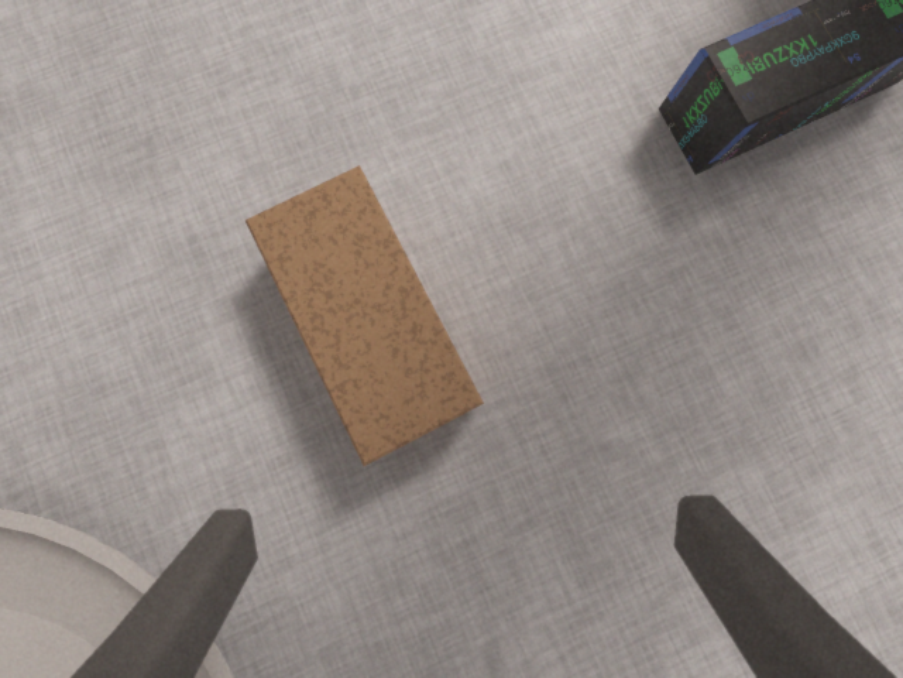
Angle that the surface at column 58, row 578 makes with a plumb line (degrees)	74
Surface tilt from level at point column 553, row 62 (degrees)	0
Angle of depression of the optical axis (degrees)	82
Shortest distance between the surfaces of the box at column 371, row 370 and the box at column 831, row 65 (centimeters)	10.0
